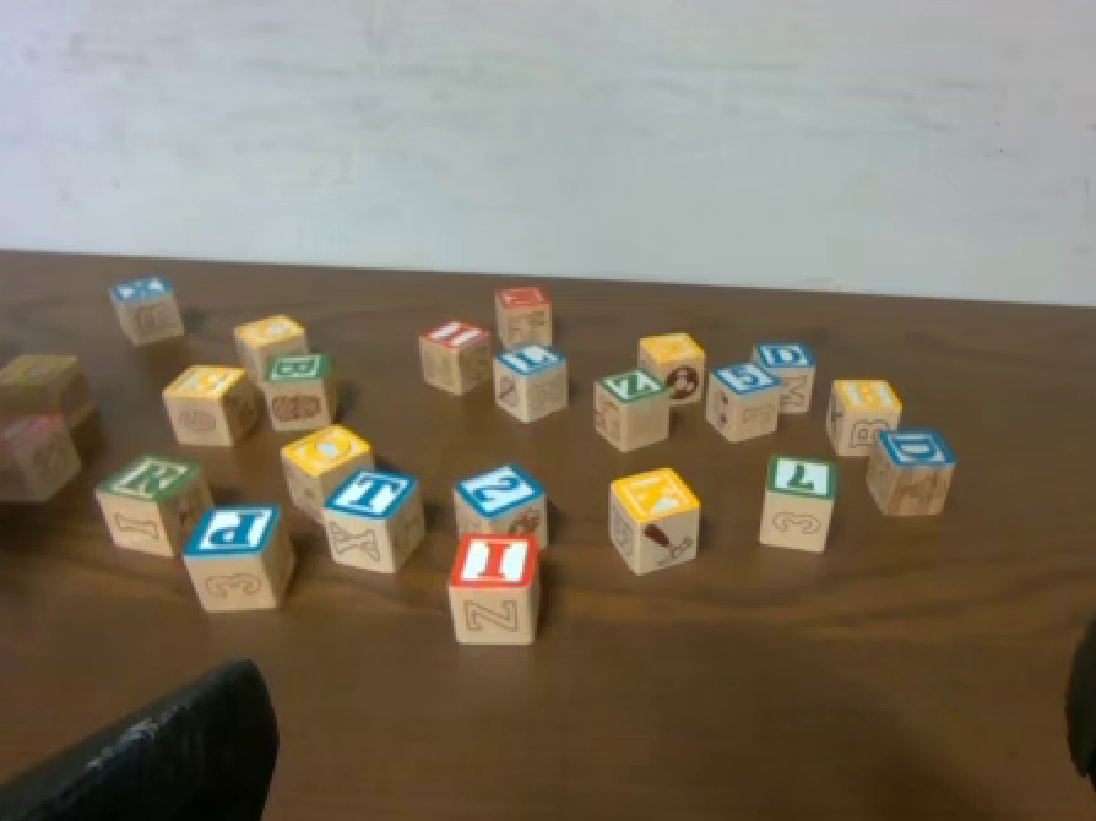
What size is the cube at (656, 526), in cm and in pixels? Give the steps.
Real span ≈ 4.1 cm
Endpoints: (641, 473), (668, 564)
Span in the image = √((668 − 641)² + (564 − 473)²) = 95 px
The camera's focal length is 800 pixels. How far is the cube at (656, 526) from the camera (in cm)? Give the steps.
Distance = focal length × real span / span in the image = 800 × 4.1 / 95 = 34.5 cm
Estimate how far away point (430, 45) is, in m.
0.528
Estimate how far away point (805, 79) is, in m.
0.532
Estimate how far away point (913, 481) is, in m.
0.368
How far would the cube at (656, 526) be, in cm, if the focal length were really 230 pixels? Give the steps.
Distance = focal length × real span / span in the image = 230 × 4.1 / 95 = 9.9 cm
